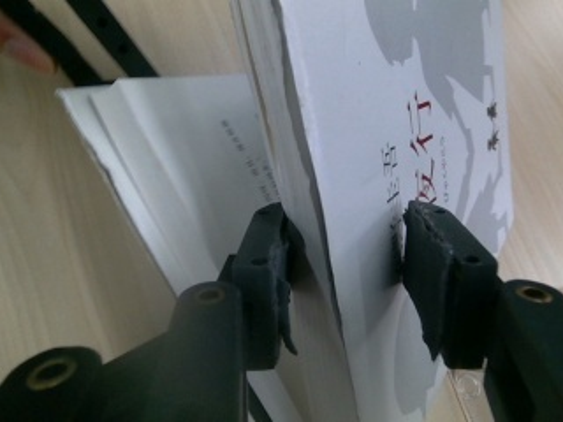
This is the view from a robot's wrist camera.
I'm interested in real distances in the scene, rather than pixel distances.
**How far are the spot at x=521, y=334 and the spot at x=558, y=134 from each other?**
13.9 inches

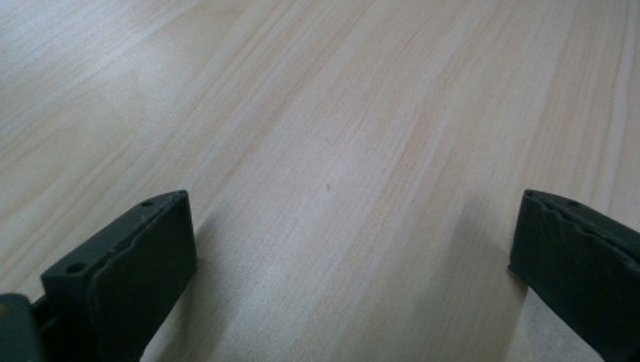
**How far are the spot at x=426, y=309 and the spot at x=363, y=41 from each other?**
4.3 inches

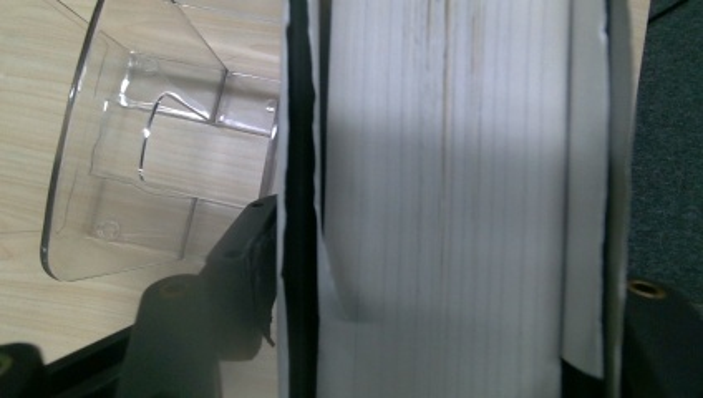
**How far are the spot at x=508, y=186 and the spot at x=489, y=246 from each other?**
0.4 inches

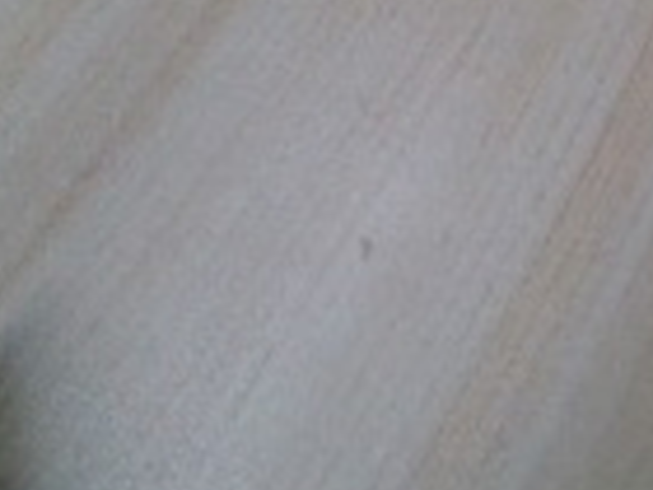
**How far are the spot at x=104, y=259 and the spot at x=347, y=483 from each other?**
1.4 inches

